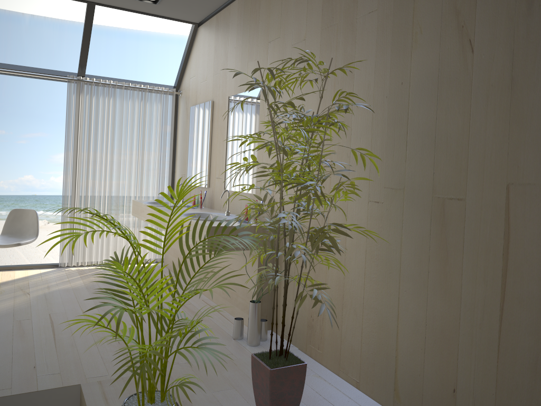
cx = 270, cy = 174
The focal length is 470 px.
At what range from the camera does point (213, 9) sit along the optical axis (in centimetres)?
467

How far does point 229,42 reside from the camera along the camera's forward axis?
4380 mm

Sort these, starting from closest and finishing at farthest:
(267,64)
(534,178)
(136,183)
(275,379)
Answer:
1. (534,178)
2. (275,379)
3. (267,64)
4. (136,183)

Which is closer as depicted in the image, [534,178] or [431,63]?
[534,178]

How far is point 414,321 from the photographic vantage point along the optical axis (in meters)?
2.23

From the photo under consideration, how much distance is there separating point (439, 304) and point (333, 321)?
2.75 ft

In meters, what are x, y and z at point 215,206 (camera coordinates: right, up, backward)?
(-0.53, -0.31, -4.51)

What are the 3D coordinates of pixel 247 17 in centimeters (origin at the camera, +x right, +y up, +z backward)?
(-20, 136, -404)

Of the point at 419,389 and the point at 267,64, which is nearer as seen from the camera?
the point at 419,389

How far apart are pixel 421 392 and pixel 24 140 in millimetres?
14496

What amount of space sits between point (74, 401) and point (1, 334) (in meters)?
1.01

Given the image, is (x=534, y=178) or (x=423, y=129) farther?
(x=423, y=129)

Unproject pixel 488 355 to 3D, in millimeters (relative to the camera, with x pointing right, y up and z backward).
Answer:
(875, -725, -1878)

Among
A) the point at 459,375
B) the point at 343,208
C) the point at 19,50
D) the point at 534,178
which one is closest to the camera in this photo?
the point at 534,178

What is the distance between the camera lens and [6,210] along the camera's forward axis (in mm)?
13871

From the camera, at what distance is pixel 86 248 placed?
16.9 feet

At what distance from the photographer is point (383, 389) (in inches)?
94.4

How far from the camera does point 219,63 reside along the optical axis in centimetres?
457

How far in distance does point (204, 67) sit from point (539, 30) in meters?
3.68

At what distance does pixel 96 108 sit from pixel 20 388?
341 cm

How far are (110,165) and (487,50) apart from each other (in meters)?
4.34

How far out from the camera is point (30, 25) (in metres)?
14.0

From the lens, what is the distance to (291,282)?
10.6ft
